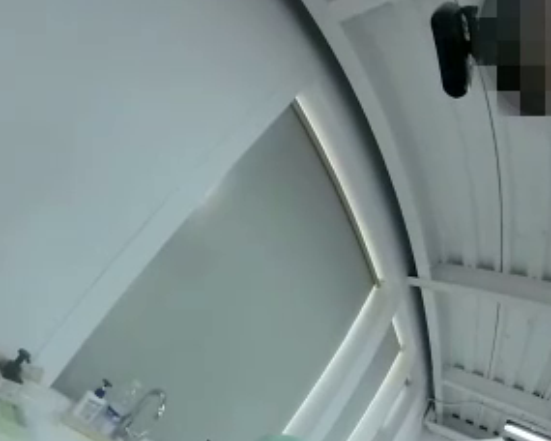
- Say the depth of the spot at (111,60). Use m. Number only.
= 0.84
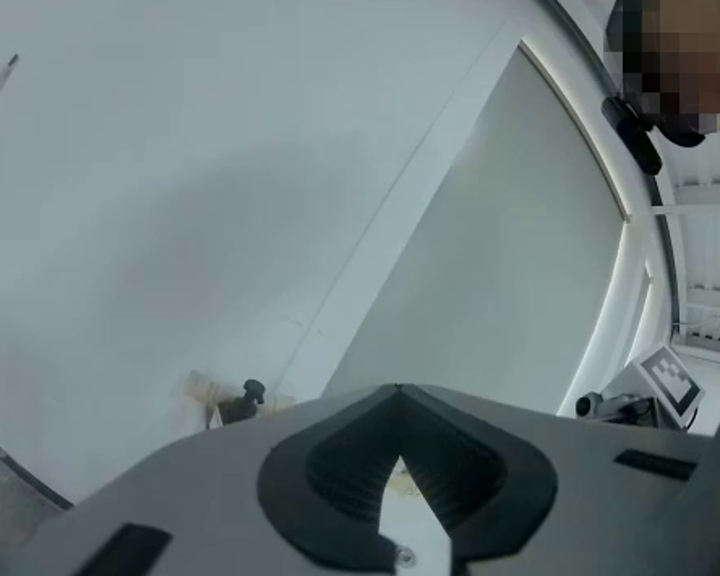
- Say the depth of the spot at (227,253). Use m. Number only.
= 0.44
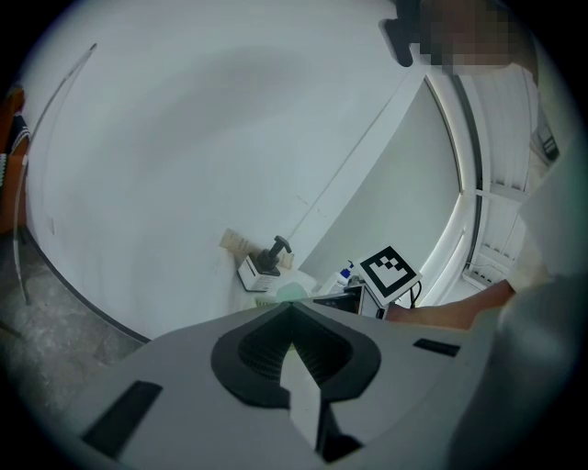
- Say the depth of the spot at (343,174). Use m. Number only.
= 0.39
